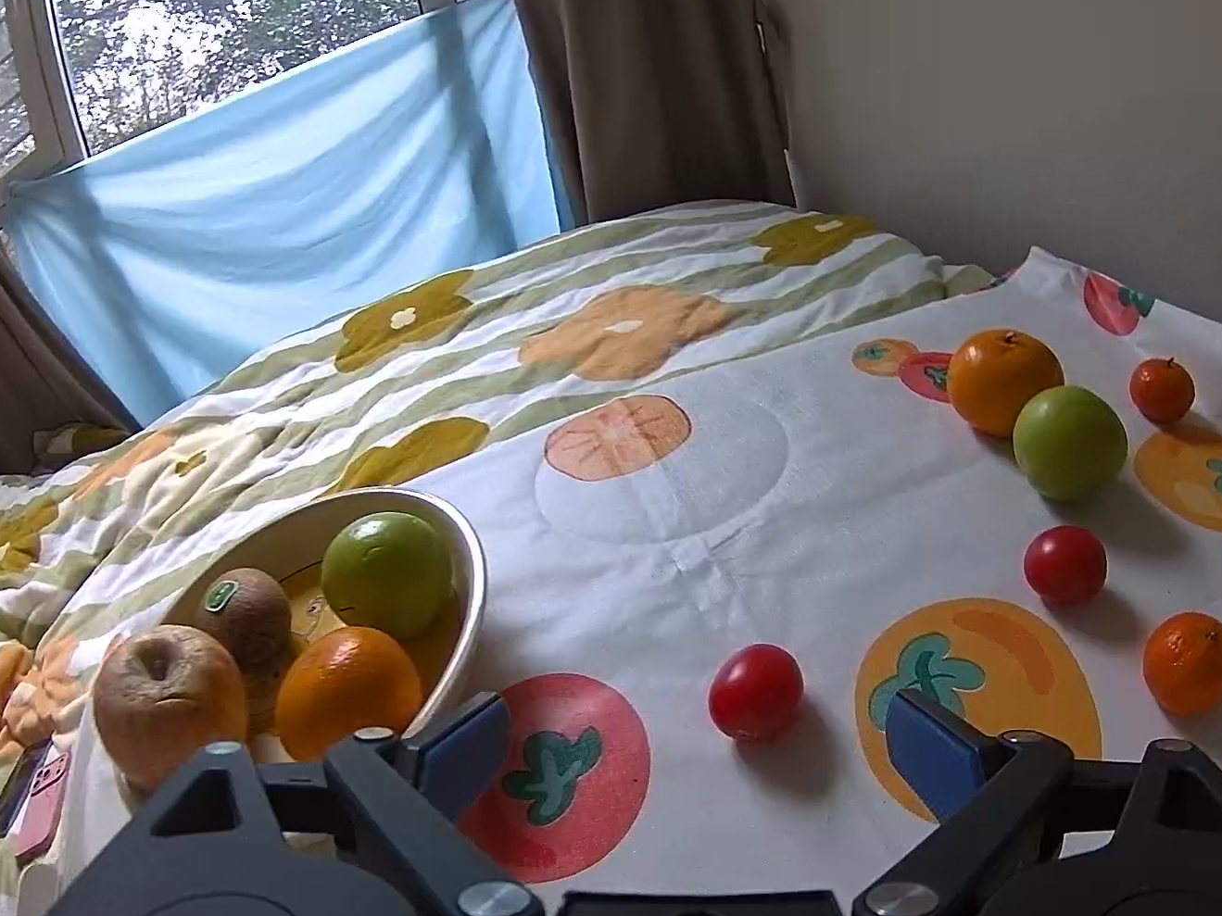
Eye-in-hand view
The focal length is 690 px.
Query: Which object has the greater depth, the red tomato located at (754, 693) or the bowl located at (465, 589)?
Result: The bowl
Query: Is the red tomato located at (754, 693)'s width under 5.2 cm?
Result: Yes
